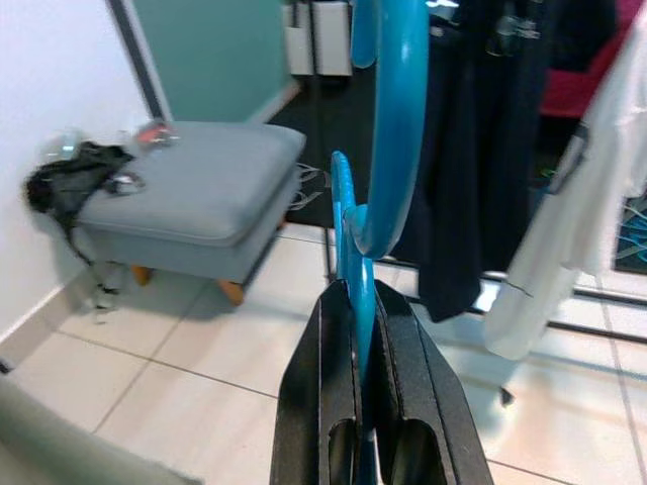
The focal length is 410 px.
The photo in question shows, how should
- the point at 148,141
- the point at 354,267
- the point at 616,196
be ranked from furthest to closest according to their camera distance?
the point at 148,141, the point at 616,196, the point at 354,267

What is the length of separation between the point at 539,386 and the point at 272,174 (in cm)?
83.5

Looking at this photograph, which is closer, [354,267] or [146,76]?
[354,267]

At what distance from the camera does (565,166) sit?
0.543 m

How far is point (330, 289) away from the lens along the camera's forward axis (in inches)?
3.53

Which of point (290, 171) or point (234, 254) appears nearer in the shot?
point (234, 254)

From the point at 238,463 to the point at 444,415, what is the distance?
0.937 meters

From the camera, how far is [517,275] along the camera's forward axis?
0.657m

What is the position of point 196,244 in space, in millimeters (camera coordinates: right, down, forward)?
(-299, 24, 954)

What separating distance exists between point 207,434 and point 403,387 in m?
0.979

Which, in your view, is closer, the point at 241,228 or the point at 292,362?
the point at 292,362

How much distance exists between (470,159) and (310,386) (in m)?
0.634

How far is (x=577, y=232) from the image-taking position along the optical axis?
1.843 feet

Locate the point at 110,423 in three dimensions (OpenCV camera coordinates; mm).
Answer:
(-495, 441, 938)

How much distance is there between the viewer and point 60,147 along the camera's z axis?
3.708 ft

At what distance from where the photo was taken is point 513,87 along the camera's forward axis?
23.91 inches

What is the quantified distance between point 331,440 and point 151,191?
105.4 centimetres

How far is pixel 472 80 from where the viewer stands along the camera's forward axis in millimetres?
590

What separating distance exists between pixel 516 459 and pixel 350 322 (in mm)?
953

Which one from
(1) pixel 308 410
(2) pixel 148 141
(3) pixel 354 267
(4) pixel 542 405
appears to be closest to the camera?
(1) pixel 308 410

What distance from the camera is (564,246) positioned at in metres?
0.577

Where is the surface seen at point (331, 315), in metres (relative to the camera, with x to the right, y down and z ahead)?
(0.001, 0.016, 0.082)

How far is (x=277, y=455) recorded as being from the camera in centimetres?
6.3
